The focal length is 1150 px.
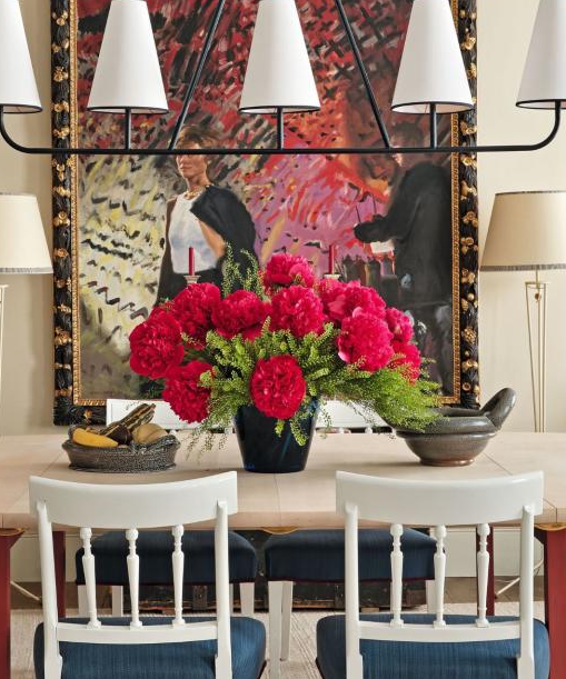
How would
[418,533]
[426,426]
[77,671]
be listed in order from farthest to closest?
[418,533]
[426,426]
[77,671]

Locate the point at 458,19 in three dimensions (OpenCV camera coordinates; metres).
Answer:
(0.76, -1.38, 4.95)

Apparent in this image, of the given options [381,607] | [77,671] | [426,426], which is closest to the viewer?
[77,671]

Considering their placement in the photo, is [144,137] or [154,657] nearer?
[154,657]

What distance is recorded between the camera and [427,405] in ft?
9.90

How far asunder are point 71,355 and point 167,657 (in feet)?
8.63

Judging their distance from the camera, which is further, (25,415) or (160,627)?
(25,415)

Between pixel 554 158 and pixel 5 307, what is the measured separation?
8.15ft

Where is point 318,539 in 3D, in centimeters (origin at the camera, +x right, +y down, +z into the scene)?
(11, 61, 352)

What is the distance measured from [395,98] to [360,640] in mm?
1446

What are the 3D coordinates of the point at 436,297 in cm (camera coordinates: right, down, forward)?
(67, -18, 502)

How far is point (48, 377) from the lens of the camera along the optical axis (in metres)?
5.03

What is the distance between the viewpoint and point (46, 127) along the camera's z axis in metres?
4.98

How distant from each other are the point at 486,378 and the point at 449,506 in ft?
9.26

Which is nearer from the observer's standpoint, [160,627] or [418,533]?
[160,627]

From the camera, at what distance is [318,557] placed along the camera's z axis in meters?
3.47

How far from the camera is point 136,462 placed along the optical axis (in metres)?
3.04

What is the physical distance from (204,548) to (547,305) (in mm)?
2286

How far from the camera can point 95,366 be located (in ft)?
16.4

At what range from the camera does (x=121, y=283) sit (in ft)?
16.4

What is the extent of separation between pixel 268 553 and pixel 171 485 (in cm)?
122

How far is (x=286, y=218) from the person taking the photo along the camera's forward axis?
16.4ft

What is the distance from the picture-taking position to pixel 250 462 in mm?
3093
